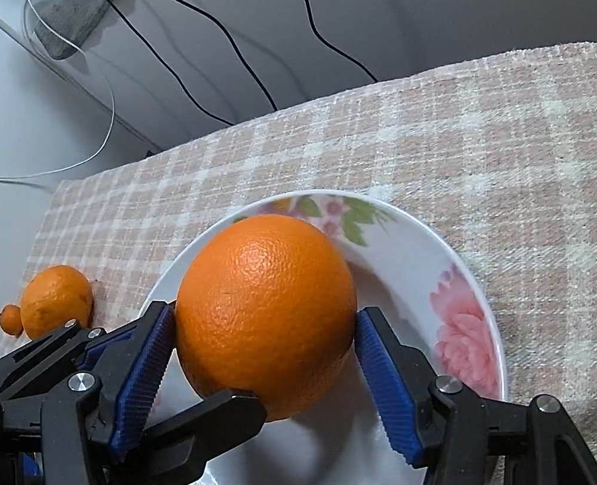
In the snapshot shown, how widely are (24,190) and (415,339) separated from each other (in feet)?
1.85

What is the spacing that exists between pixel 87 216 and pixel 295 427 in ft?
1.10

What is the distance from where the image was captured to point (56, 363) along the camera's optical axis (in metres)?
0.12

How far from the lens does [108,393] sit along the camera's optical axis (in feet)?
0.23

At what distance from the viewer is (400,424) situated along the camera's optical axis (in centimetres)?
7.6

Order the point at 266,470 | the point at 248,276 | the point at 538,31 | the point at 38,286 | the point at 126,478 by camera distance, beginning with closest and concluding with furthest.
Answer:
the point at 126,478, the point at 248,276, the point at 266,470, the point at 38,286, the point at 538,31

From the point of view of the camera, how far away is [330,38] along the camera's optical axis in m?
0.37

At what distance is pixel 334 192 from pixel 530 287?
9.0 centimetres

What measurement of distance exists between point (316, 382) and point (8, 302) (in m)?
0.53

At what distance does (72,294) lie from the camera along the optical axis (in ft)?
0.79

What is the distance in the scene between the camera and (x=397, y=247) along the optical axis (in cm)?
13.0

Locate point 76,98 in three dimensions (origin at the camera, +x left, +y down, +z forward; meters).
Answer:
(0.377, -0.245, 0.505)

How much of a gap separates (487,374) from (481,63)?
0.567ft

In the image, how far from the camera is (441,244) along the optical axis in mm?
115

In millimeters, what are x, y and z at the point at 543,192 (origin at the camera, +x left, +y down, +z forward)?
(-108, -20, 132)

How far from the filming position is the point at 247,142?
0.26 metres

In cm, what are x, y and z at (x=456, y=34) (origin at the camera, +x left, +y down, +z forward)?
(-17.9, -22.1, 32.5)

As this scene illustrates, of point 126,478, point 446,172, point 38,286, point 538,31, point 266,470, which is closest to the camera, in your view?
point 126,478

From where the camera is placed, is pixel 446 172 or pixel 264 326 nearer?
pixel 264 326

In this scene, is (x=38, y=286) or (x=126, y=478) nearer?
(x=126, y=478)

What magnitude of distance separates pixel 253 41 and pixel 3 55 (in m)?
0.41

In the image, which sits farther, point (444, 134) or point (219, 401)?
point (444, 134)

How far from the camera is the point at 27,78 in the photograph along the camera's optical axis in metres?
0.42
